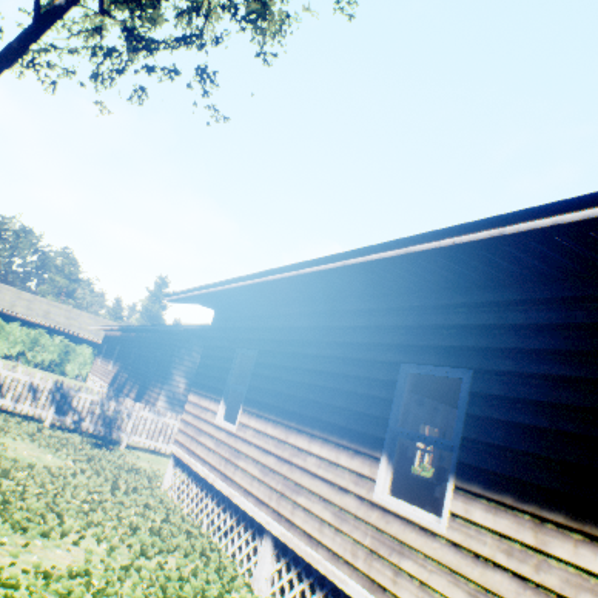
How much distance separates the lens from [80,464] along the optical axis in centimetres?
1090

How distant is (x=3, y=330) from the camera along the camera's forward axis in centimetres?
3498

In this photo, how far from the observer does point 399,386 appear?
6.28 meters

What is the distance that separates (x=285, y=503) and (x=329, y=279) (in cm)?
328

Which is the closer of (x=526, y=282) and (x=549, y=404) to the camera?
(x=549, y=404)

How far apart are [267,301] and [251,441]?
2.61 m

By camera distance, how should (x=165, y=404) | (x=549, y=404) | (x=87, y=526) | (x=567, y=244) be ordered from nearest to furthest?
(x=567, y=244) < (x=549, y=404) < (x=87, y=526) < (x=165, y=404)

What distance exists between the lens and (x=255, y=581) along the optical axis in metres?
7.38

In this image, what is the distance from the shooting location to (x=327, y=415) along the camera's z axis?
23.9 ft

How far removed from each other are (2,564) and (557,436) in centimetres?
578

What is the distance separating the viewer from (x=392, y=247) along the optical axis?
515 cm

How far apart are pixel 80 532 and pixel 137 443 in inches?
426

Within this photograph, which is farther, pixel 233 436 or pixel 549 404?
pixel 233 436

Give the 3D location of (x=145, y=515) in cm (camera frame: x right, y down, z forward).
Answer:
(-286, 396, 904)

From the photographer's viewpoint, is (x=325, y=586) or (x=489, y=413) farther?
(x=325, y=586)

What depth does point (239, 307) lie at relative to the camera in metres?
11.2

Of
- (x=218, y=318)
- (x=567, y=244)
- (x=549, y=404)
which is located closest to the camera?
(x=567, y=244)

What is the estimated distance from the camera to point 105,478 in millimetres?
10780

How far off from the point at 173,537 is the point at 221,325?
4873mm

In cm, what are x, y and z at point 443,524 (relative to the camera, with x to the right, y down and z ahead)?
(133, 214, 519)

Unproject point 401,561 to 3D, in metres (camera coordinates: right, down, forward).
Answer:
(0.98, 2.65, 5.46)

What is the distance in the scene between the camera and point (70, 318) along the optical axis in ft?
139

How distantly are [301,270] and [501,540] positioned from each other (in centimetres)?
356
